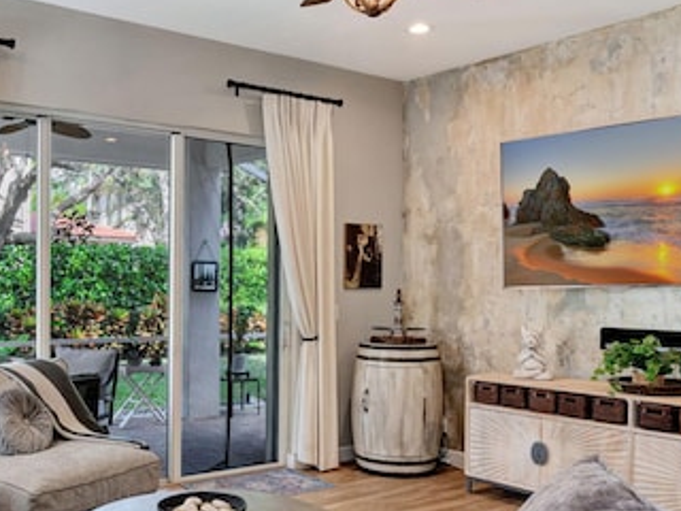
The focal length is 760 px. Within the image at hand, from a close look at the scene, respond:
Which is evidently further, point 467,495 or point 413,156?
point 413,156

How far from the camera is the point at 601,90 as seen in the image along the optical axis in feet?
16.4

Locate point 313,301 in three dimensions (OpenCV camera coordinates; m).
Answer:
(-0.20, 0.33, 5.40)

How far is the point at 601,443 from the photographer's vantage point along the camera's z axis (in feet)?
14.4

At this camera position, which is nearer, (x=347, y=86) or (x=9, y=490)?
(x=9, y=490)

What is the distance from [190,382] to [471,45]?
287 centimetres

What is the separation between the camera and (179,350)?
191 inches

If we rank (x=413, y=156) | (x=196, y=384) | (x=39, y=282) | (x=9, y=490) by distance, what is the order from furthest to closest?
(x=413, y=156) → (x=196, y=384) → (x=39, y=282) → (x=9, y=490)

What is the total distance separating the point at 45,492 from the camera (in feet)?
10.0

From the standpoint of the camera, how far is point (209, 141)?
5.09 meters

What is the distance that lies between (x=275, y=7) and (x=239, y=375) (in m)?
2.43

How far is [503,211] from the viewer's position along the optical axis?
5392 millimetres

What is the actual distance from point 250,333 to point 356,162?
1.51 metres

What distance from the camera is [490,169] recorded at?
5.51 m

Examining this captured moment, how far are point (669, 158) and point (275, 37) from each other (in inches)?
95.3

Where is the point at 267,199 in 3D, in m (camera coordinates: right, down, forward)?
(-0.53, -0.40, 5.41)

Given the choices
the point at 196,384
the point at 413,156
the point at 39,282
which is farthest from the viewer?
the point at 413,156

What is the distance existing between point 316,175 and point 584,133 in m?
1.72

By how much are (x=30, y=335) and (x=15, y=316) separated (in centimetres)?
14

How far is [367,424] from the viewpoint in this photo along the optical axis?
5.32m

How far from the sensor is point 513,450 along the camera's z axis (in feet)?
15.7

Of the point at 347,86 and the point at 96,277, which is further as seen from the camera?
the point at 347,86

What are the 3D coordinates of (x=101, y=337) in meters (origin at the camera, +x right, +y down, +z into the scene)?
(-1.48, 0.51, 4.55)
